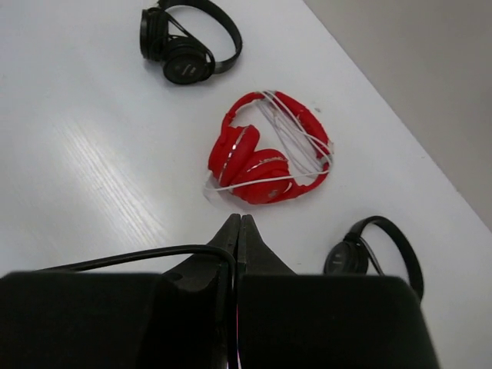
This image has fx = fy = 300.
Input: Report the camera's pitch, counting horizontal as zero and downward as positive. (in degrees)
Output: 68°
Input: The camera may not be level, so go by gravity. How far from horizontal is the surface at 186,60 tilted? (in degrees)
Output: 77°
